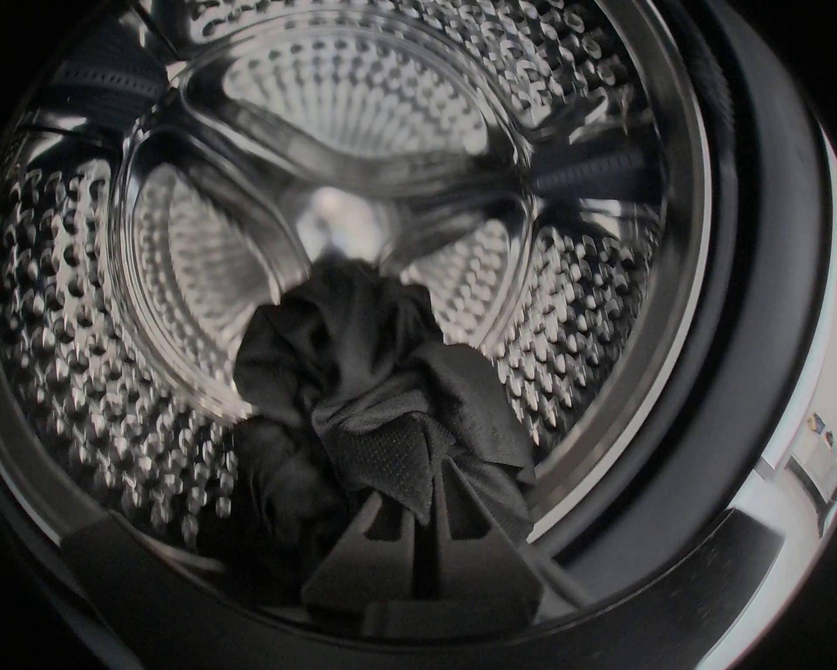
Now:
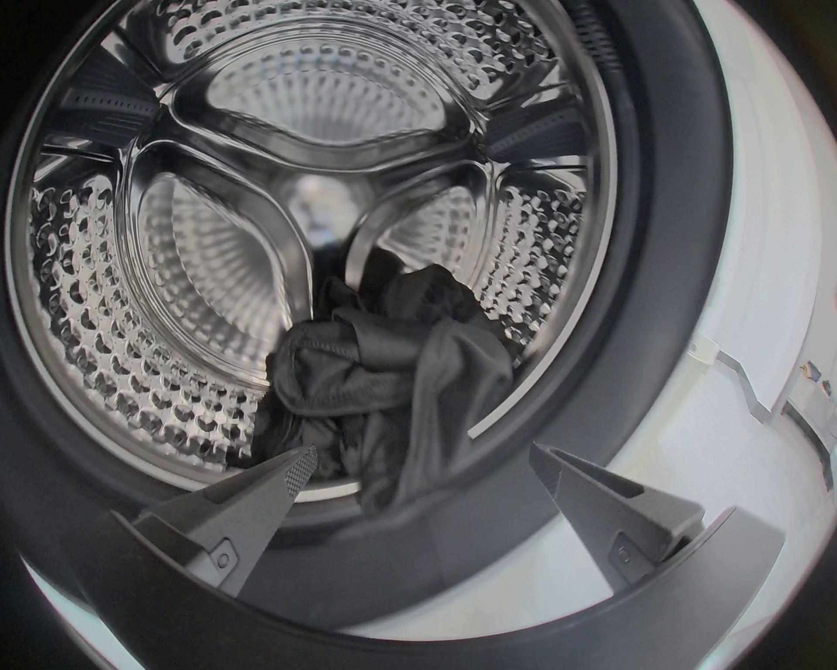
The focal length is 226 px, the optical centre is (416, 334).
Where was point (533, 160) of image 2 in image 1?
[581, 202]
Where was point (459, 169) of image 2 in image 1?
[498, 202]
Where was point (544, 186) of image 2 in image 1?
[590, 233]
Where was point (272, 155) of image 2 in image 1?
[290, 160]
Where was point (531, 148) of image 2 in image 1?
[582, 188]
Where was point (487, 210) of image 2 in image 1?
[522, 253]
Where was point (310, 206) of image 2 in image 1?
[327, 224]
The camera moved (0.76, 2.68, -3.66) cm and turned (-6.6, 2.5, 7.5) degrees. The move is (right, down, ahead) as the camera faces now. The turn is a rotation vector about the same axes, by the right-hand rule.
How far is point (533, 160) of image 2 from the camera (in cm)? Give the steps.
Match in image 1: (581, 202)
Lens distortion: too large to triangulate
Depth by eye ≈ 21.8 cm
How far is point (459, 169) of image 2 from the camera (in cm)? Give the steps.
Match in image 1: (498, 202)
Lens distortion: too large to triangulate
Depth by eye ≈ 26.5 cm
